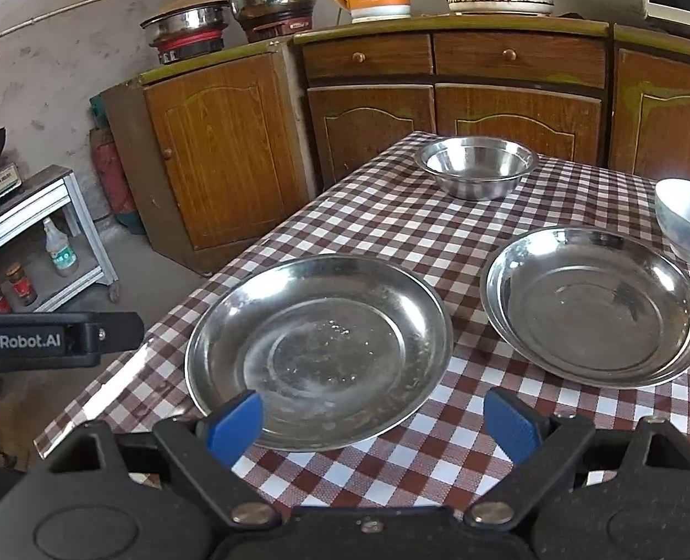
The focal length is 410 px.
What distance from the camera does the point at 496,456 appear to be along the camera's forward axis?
23.1cm

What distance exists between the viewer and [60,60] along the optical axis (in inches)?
51.52

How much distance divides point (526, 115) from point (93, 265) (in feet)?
4.39

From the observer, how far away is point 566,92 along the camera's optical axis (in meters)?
0.65

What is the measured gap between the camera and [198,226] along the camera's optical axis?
1.20 meters

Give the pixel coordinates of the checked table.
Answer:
[475, 421]

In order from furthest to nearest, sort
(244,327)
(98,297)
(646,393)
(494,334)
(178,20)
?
(98,297)
(178,20)
(244,327)
(494,334)
(646,393)

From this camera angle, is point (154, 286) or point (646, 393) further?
point (154, 286)

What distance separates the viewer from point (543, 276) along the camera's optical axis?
362 millimetres

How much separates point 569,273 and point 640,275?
7.5cm

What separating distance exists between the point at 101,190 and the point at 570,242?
196.1cm

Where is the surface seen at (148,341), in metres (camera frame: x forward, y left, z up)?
(0.361, 0.191, -0.058)

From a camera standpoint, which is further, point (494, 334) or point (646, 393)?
point (494, 334)

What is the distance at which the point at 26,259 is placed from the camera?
1284mm

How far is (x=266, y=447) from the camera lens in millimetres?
243

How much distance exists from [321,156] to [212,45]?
0.59 m

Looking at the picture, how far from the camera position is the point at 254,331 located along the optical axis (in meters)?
0.36

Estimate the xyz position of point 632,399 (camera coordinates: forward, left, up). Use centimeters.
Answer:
(23.5, -20.8, -8.6)
